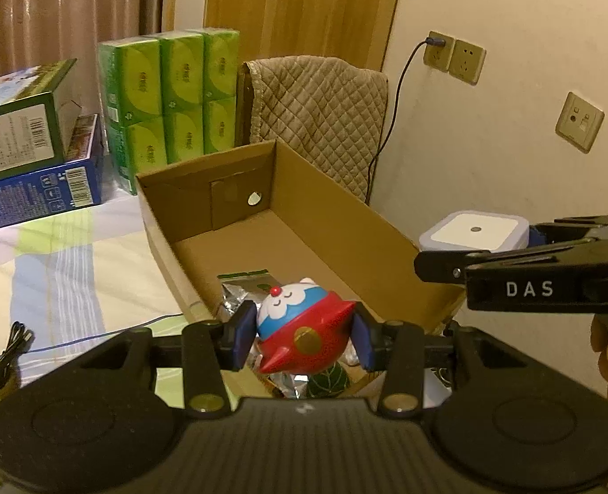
closer to viewer point (477, 87) vs the checked bedspread near (70, 258)	The checked bedspread near (70, 258).
viewer distance to the blue box near (29, 197)	16 in.
point (354, 219) depth (from camera)	15 in.
more remote of point (403, 317) and point (330, 121)	Point (330, 121).
point (411, 147) vs the open cardboard box near (353, 218) nearer	The open cardboard box near (353, 218).
point (558, 154) camera depth	19 in.
